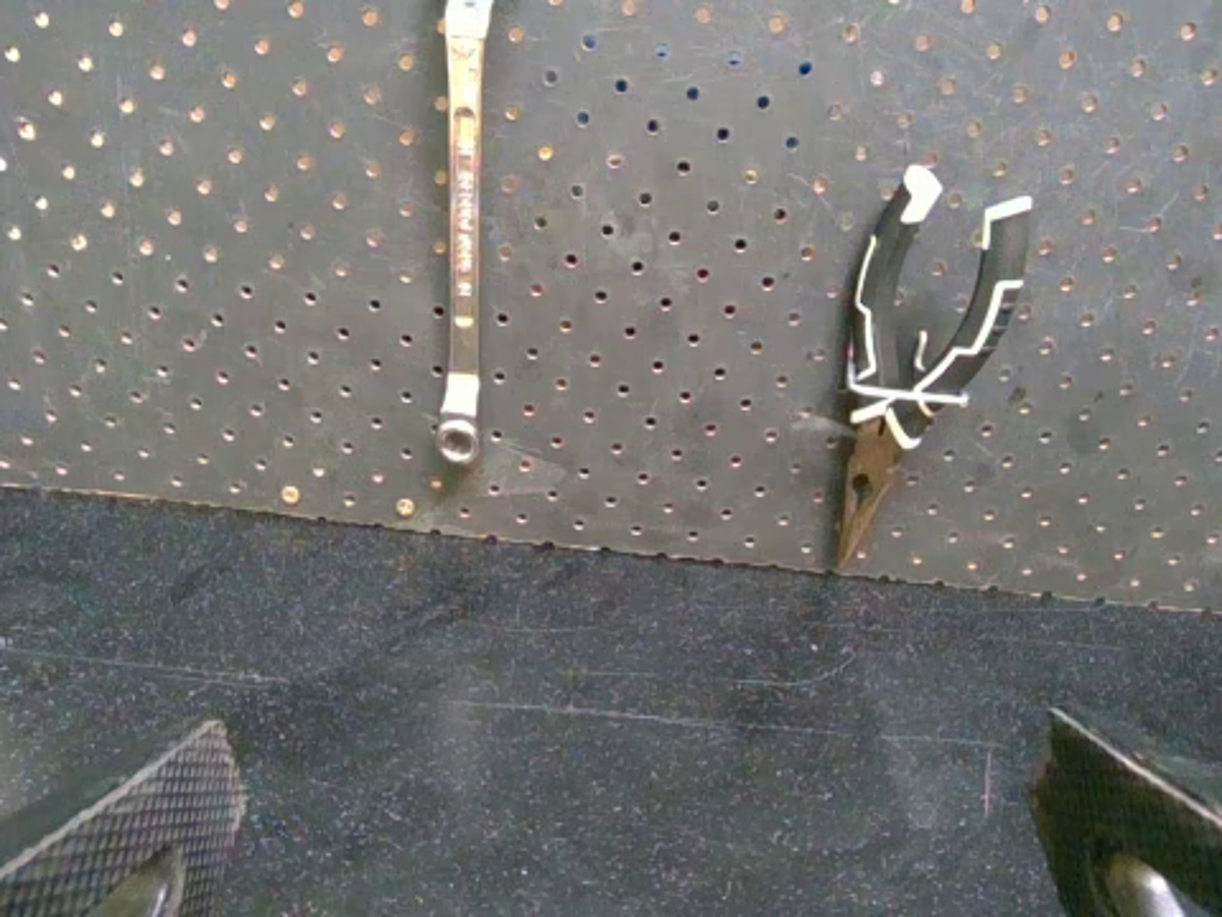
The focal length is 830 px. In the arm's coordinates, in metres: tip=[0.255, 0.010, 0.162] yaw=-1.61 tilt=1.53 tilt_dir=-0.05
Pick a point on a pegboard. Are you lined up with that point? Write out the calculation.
Pegboard: at (120, 304)
Where the gripper would land, going straight down: below the image
Gap right in the image ~ -0.214 m
Gap up in the image ~ 0.247 m
Image right, in the arm's axes = (cos(yaw), sin(yaw)) = (cos(-1.61), sin(-1.61)) = (-0.039, -0.999)
Image up, in the arm's axes = (-sin(yaw), cos(yaw)) = (0.999, -0.039)
Move = gap right * image right + gap up * image up = -0.214 * (-0.039, -0.999) + 0.247 * (0.999, -0.039) = (0.255, 0.204) m
New position = tip + move = (0.255, 0.010) + (0.255, 0.204) = (0.510, 0.214) m
Distance to move = sqrt(0.255**2 + 0.204**2) = 0.327 m
Lined up (within 0.02 m)? 0.327 >= 0.02, so no
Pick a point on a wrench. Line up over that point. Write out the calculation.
Wrench: at (464, 230)
Where the gripper would land, going straight down: below the image
Gap right in the image ~ -0.072 m
Gap up in the image ~ 0.243 m
Image right, in the arm's axes = (cos(yaw), sin(yaw)) = (cos(-1.61), sin(-1.61)) = (-0.039, -0.999)
Image up, in the arm's axes = (-sin(yaw), cos(yaw)) = (0.999, -0.039)
Move = gap right * image right + gap up * image up = -0.072 * (-0.039, -0.999) + 0.243 * (0.999, -0.039) = (0.246, 0.062) m
New position = tip + move = (0.255, 0.010) + (0.246, 0.062) = (0.501, 0.072) m
Distance to move = sqrt(0.246**2 + 0.062**2) = 0.254 m
Lined up before moving (within 0.02 m)? 0.254 >= 0.02, so no
